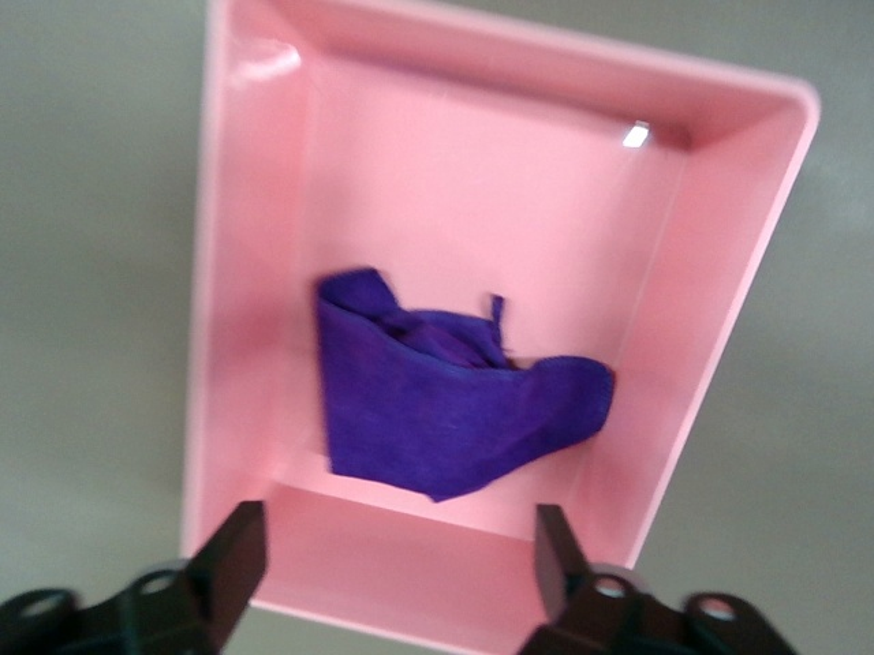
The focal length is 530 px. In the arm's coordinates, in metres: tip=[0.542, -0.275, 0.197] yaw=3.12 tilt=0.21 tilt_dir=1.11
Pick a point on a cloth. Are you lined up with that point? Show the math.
Cloth: pixel (432, 415)
Going straight down, the gripper lands at: (441, 354)
Error right in the picture ≈ -0.006 m
Error up in the picture ≈ -0.040 m
Picture right, in the arm's axes = (cos(yaw), sin(yaw)) = (cos(3.12), sin(3.12)) = (-1.000, 0.022)
Picture up, in the arm's axes = (-sin(yaw), cos(yaw)) = (-0.022, -1.000)
Move = error right · picture right + error up · picture up = -0.006 · (-1.000, 0.022) + (-0.040) · (-0.022, -1.000) = (0.007, 0.040) m
Target = tip + move = (0.542, -0.275) + (0.007, 0.040) = (0.549, -0.235) m
Length of the move = √(0.007² + 0.040²) = 0.041 m
Lined up (within 0.02 m)? 0.041 ≥ 0.02, so no
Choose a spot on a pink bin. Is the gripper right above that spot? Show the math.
Pink bin: pixel (598, 183)
Going straight down, the gripper lands at: (441, 354)
Error right in the picture ≈ 0.090 m
Error up in the picture ≈ 0.095 m
Picture right, in the arm's axes = (cos(yaw), sin(yaw)) = (cos(3.12), sin(3.12)) = (-1.000, 0.022)
Picture up, in the arm's axes = (-sin(yaw), cos(yaw)) = (-0.022, -1.000)
Move = error right · picture right + error up · picture up = 0.090 · (-1.000, 0.022) + 0.095 · (-0.022, -1.000) = (-0.092, -0.093) m
Target = tip + move = (0.542, -0.275) + (-0.092, -0.093) = (0.450, -0.368) m
Length of the move = √((-0.092)² + (-0.093)²) = 0.131 m
Lined up (within 0.02 m)? 0.131 ≥ 0.02, so no
